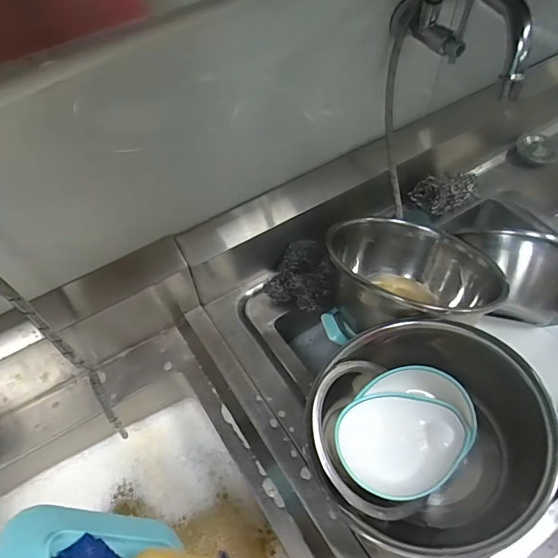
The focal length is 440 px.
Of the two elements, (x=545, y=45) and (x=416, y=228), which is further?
(x=545, y=45)

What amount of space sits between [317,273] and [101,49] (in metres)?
0.43

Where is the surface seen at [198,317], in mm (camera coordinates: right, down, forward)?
(-128, 62, 694)

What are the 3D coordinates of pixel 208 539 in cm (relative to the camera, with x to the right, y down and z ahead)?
(-10.1, 37.5, 60.6)

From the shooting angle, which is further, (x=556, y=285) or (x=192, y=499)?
(x=556, y=285)

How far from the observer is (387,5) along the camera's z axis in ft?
2.03

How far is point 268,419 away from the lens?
58.6 cm

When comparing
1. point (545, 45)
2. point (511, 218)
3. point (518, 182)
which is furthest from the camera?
point (545, 45)

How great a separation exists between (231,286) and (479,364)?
0.40 meters

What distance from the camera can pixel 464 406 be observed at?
0.49m

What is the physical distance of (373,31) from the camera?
0.64 meters

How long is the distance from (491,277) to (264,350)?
1.141 ft

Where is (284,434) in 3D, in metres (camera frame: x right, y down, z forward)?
(0.008, 0.208, 0.575)

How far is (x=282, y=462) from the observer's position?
55.3cm

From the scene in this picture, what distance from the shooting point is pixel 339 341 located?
2.068 feet

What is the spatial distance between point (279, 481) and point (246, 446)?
63 mm

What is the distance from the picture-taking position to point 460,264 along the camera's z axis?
65.9cm

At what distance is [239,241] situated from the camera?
75.4 cm

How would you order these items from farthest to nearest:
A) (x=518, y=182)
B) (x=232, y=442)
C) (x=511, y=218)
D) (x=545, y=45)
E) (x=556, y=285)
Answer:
(x=545, y=45) → (x=518, y=182) → (x=511, y=218) → (x=556, y=285) → (x=232, y=442)

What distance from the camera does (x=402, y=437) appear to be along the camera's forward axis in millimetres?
529

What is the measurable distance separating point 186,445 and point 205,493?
7.9cm

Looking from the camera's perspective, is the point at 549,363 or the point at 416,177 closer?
the point at 549,363

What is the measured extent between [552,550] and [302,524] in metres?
0.29
